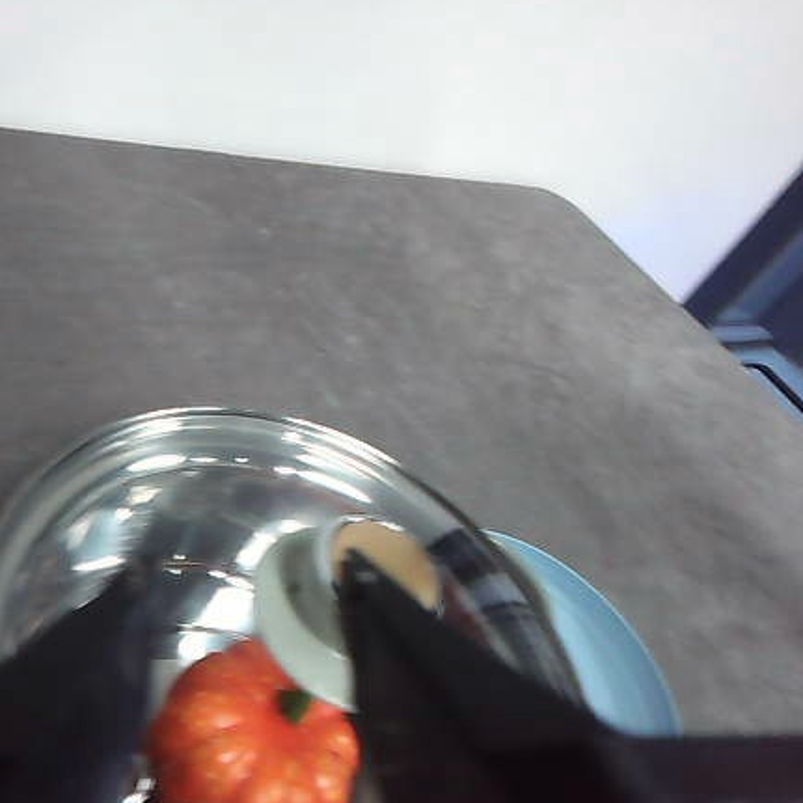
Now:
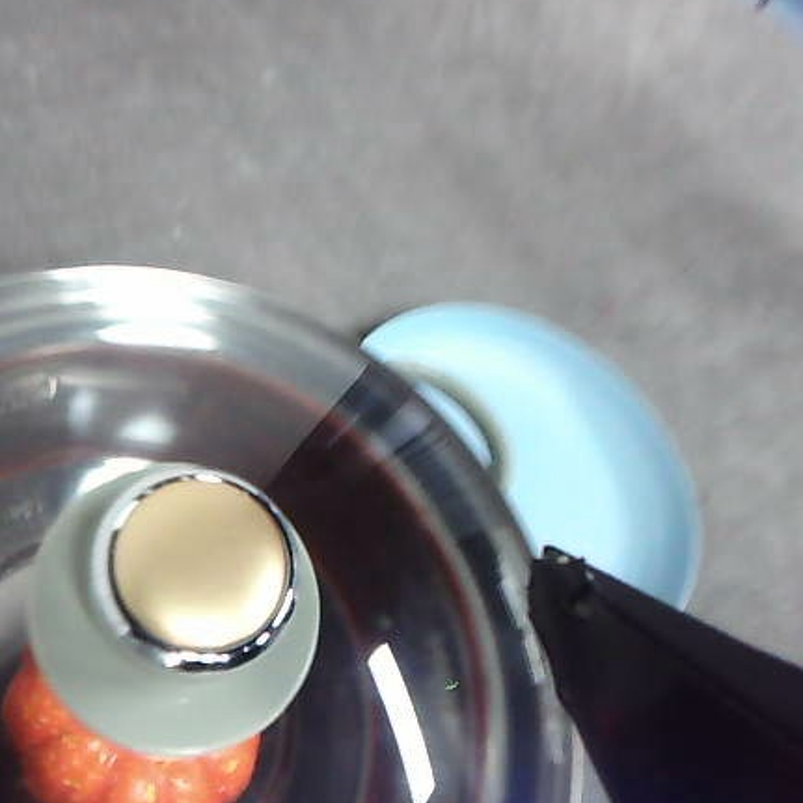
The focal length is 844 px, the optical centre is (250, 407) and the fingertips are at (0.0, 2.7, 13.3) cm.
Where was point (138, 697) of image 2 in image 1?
[326, 647]
